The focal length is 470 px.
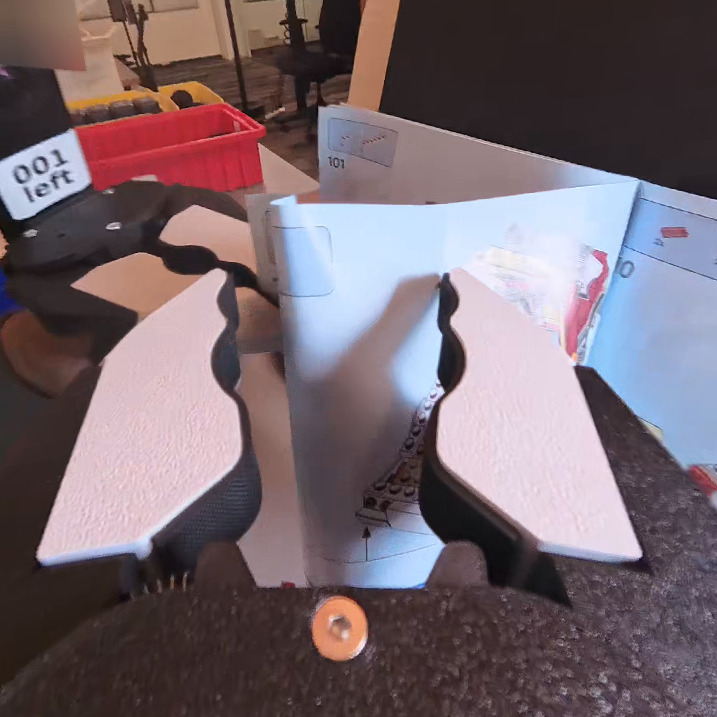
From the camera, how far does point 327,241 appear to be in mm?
115

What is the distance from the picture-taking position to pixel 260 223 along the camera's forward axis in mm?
137

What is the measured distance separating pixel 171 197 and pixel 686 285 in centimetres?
20.8

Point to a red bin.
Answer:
[175, 144]

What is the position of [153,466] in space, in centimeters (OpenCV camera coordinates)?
(-3.2, 1.6, 7.3)

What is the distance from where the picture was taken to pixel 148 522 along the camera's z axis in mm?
66

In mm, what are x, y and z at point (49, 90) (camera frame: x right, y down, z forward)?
(-126, -110, 171)

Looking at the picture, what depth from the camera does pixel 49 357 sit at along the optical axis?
242 mm

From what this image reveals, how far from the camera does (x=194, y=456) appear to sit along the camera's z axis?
74mm

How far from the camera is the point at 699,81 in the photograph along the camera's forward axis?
144 millimetres

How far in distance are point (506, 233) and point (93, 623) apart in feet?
0.43

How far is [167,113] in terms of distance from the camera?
35.98 inches

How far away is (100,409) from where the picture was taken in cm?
8.1

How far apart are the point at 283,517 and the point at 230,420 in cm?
32.9

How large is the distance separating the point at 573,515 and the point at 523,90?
0.600 feet
